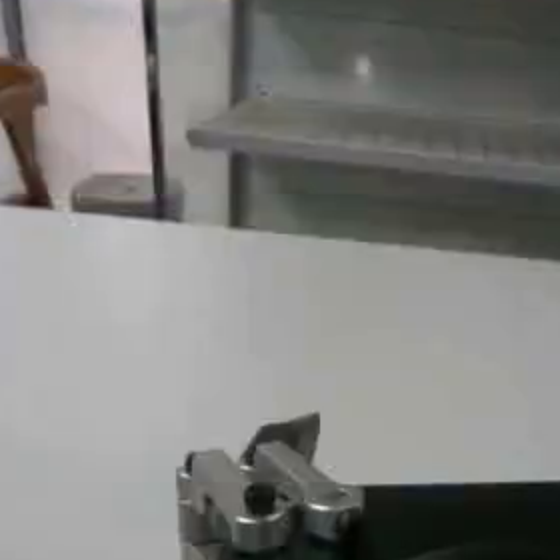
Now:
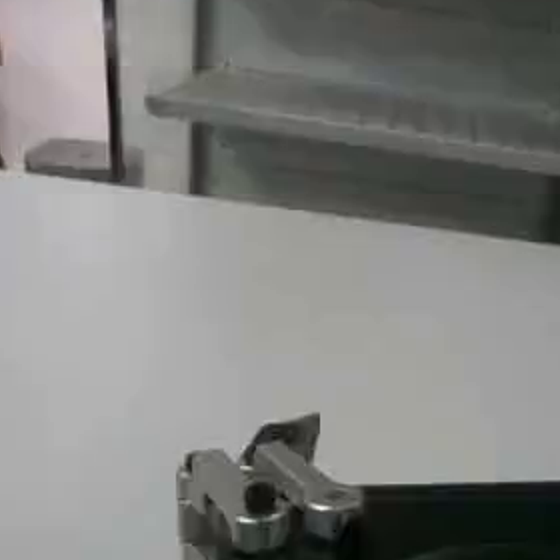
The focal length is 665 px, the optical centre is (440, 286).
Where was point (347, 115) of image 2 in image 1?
[384, 139]
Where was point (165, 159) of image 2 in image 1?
[205, 189]
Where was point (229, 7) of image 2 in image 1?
[264, 38]
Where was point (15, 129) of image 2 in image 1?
[62, 166]
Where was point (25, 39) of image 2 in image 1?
[70, 78]
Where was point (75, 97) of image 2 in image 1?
[117, 132]
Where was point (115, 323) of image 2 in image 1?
[171, 365]
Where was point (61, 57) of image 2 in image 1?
[103, 94]
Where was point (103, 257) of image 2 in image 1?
[155, 296]
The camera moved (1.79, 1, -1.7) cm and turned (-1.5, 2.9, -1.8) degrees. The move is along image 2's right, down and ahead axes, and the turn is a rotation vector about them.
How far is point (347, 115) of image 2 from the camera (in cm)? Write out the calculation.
Same point in image 1: (384, 139)
Lens distortion: small
With the camera's turn undone = (384, 139) rotated by (1.5, -2.9, 1.8) degrees = (354, 118)
Parallax in x = 354 - 347 = 7 px, too small to triangulate
Depth by eye: about 135.6 cm
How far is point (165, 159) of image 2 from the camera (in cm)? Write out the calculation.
Same point in image 1: (205, 189)
Lens distortion: small
With the camera's turn undone = (205, 189) rotated by (1.5, -2.9, 1.8) degrees = (169, 161)
Parallax in x = 169 - 165 = 4 px, too small to triangulate
Depth by eye: about 144.5 cm
